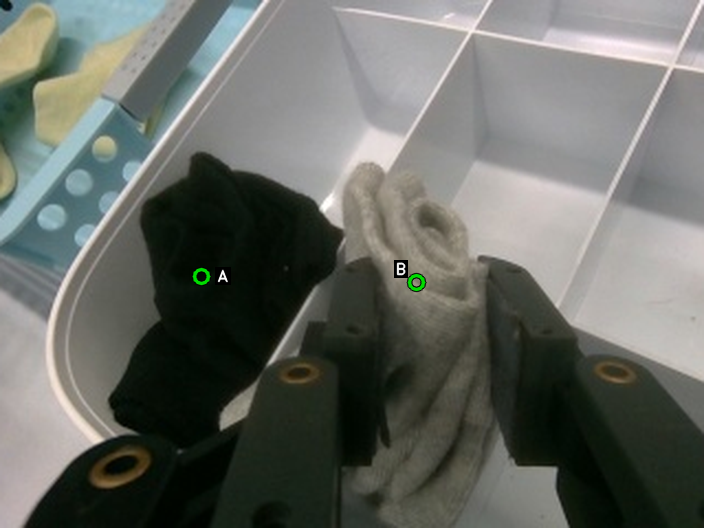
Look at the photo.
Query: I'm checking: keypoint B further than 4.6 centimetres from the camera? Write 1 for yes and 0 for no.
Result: 1
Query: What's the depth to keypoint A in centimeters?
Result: Approximately 12.5 centimetres.
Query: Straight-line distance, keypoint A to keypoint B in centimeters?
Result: 6.0 centimetres
